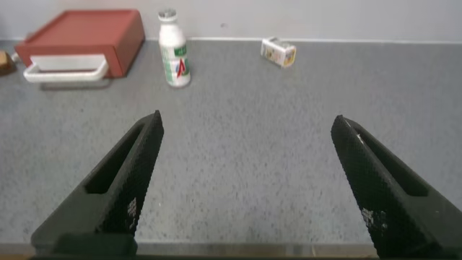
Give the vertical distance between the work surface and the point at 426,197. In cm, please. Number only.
22.0
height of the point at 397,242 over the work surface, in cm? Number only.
21.0
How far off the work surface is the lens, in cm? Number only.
28.2
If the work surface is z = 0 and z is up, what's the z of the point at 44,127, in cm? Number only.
0.0
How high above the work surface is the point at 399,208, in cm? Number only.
21.8
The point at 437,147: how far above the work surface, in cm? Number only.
0.0
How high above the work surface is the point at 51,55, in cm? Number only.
6.1
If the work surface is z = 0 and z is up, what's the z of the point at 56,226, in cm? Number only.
22.3
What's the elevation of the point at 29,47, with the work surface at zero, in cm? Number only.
7.7
